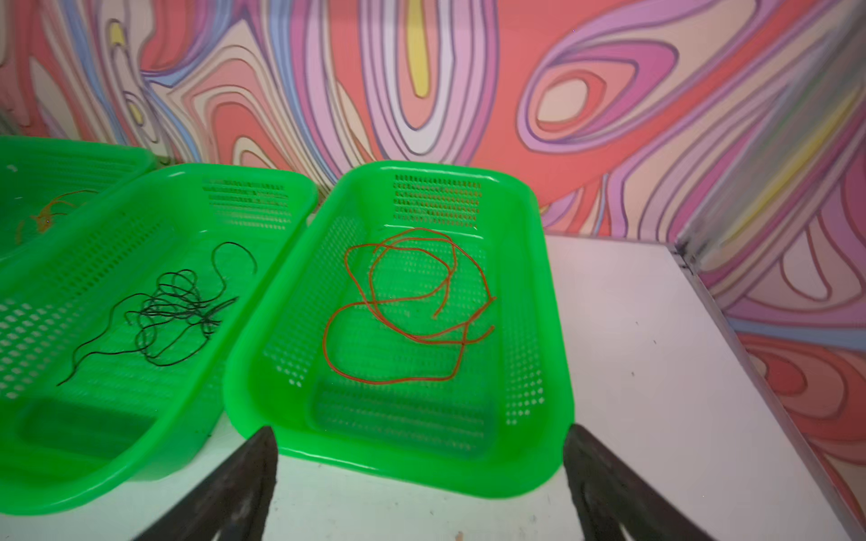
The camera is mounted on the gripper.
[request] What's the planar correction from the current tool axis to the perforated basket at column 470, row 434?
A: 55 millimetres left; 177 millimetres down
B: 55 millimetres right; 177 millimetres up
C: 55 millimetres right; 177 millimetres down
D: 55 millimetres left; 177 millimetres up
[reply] C: 55 millimetres right; 177 millimetres down
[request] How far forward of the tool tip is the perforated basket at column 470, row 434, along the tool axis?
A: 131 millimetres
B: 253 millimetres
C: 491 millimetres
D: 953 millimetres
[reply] A: 131 millimetres
